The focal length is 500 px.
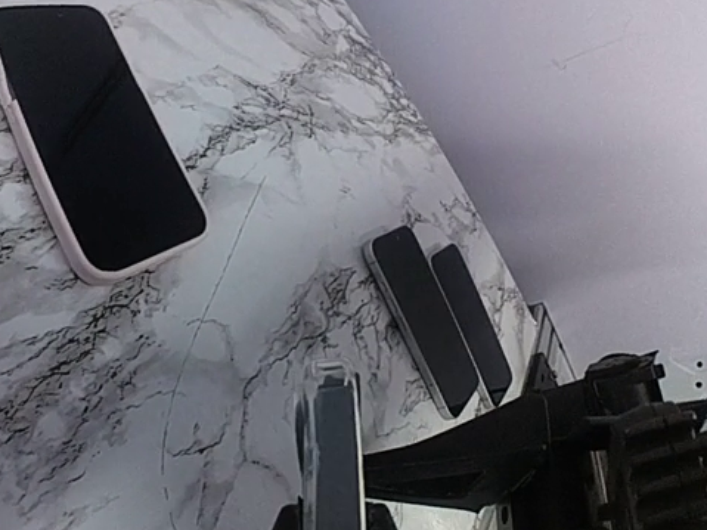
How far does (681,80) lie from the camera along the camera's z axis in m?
0.49

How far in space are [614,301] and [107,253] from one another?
643 millimetres

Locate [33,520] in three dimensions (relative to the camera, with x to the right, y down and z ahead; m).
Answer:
(-0.108, 0.087, 0.129)

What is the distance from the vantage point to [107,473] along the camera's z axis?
0.520ft

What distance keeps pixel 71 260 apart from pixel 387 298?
21.9 cm

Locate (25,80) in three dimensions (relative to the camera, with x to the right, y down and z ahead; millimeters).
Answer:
(-143, -82, 176)

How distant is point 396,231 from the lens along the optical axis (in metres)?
0.38

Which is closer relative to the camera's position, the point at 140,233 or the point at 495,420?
the point at 495,420

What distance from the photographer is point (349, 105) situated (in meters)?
0.43

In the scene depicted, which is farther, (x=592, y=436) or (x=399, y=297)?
(x=399, y=297)

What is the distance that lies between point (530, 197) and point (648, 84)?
21.8 centimetres

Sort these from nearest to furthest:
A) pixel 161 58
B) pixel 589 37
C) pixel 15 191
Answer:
pixel 15 191 → pixel 161 58 → pixel 589 37

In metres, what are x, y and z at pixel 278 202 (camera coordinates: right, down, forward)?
(-0.046, -0.038, 0.300)

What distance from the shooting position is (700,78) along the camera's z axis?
482 millimetres

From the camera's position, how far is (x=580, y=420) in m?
0.15

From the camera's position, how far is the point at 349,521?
7.8 centimetres

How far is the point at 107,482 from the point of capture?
0.16 m

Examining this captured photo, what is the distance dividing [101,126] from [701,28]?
638 millimetres

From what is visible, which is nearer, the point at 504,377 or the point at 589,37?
the point at 504,377

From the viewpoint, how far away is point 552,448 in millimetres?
147

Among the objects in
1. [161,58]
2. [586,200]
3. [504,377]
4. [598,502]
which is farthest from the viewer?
[586,200]

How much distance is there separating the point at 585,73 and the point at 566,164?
12.1 centimetres

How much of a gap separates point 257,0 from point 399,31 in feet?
0.95
